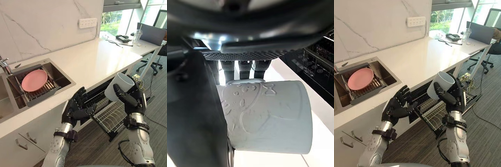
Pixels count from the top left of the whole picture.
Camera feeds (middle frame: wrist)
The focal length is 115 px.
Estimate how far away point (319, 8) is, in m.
0.046
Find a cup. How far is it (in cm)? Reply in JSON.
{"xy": [265, 114], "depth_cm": 9.2}
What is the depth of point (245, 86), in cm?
10.8
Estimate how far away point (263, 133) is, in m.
0.090
